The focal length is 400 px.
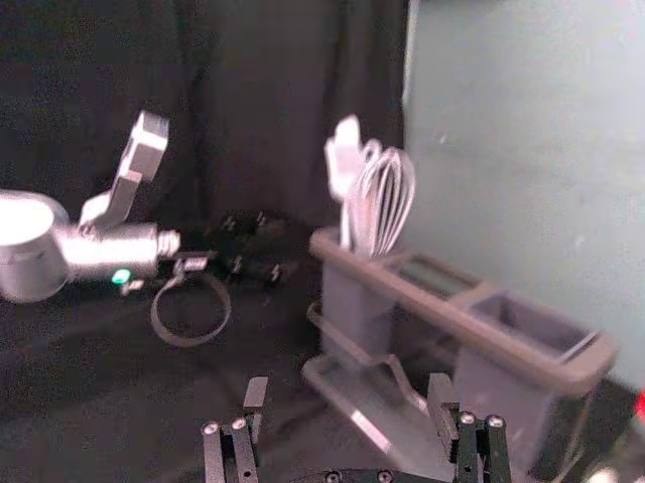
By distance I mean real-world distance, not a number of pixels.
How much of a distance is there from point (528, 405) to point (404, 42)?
854mm

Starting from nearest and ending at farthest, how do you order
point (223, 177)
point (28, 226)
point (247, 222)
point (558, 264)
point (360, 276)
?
point (360, 276), point (28, 226), point (247, 222), point (558, 264), point (223, 177)

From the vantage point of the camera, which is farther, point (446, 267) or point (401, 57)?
point (401, 57)

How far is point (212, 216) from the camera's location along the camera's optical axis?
0.908m

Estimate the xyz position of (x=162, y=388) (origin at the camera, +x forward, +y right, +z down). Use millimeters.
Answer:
(398, -160, 148)

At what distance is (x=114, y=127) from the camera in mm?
734

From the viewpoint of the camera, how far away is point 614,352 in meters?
0.217

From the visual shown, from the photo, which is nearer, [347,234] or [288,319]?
[347,234]

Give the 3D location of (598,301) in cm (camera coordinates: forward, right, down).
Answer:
(70.7, 49.7, 10.6)

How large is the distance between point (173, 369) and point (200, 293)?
0.161 metres

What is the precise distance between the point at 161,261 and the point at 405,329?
12.49 inches

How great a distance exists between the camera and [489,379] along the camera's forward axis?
246 mm

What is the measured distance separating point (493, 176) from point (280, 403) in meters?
0.648

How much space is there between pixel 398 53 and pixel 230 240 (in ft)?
2.181

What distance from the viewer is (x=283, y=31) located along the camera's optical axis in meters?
0.806

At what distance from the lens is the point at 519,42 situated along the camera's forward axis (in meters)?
0.712

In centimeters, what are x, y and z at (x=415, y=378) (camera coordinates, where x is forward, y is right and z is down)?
(43.8, 10.4, 15.1)

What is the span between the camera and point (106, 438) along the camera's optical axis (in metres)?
0.343

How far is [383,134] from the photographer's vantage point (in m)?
0.945

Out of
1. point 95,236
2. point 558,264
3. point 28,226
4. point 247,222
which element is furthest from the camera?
point 558,264

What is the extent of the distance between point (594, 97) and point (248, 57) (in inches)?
24.71

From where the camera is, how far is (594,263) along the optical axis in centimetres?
69.7

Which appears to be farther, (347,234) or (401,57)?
(401,57)
